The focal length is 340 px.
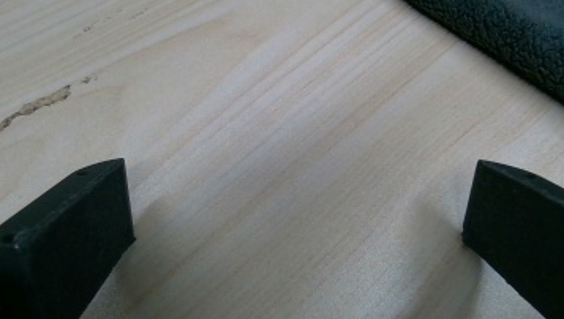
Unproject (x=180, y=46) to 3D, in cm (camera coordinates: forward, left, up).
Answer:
(12.6, 3.8, 4.3)

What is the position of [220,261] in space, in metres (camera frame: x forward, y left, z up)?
(0.096, 0.017, -0.028)

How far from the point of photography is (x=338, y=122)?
0.115 meters

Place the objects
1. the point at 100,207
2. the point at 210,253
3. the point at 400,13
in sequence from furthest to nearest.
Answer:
the point at 400,13
the point at 210,253
the point at 100,207

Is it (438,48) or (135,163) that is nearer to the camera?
(135,163)

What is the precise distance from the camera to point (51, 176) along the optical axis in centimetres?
10.3

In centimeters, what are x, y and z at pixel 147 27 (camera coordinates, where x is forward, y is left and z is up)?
(12.9, 5.2, 5.1)

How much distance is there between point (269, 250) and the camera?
3.83 inches

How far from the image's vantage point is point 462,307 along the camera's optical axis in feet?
0.309

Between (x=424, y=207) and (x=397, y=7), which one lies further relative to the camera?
(x=397, y=7)

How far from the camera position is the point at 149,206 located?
0.331 feet

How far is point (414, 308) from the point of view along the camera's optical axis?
0.093 m

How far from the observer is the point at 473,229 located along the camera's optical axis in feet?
0.293

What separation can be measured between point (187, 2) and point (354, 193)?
3.96 inches

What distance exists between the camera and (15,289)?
0.049 meters

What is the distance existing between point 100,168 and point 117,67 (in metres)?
0.064

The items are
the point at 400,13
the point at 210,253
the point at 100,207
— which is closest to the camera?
the point at 100,207

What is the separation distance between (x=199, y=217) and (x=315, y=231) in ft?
0.111

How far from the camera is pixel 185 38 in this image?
0.128 m

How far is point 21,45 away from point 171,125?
0.232 ft

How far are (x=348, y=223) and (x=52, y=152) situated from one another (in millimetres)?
95

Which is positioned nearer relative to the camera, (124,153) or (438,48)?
(124,153)

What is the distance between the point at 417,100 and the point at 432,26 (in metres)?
0.037
